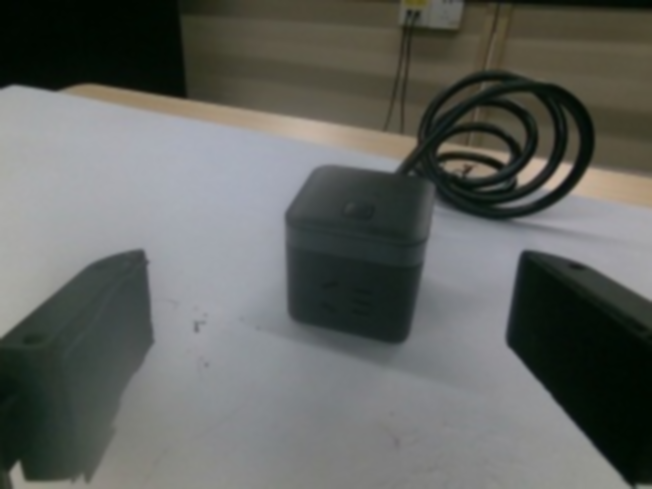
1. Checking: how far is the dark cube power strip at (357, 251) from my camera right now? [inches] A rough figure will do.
Approximately 7 in.
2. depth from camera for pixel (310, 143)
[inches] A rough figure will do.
Approximately 15 in.
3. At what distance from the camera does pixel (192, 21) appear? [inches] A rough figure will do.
Approximately 60 in.
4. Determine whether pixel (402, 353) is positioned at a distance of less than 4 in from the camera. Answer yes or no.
No.
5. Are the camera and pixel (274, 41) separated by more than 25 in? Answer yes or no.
Yes.
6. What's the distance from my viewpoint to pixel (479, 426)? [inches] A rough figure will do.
Approximately 7 in.
